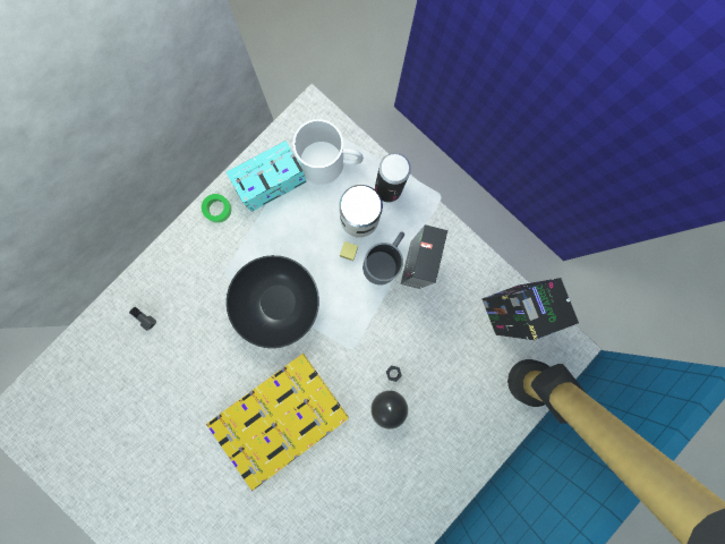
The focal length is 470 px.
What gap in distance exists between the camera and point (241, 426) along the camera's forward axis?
32.89 inches

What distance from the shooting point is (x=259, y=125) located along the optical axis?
1.464 m

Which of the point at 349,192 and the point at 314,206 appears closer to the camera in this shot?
the point at 349,192

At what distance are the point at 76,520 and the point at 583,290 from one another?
150.5 cm

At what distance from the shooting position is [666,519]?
15.21 inches

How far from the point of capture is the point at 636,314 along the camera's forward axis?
1.574m

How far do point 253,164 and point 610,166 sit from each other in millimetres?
762

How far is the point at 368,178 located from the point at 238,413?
496 mm

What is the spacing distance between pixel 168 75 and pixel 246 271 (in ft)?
1.520

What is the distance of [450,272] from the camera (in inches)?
35.23

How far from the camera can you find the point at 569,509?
2.175 feet

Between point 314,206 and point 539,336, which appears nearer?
point 539,336

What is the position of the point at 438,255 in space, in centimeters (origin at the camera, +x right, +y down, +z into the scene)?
(11.8, -2.5, 72.5)

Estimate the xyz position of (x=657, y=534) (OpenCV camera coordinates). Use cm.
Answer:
(95.1, 84.5, 151.1)

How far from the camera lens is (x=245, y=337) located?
31.92 inches

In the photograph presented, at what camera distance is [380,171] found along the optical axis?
773mm
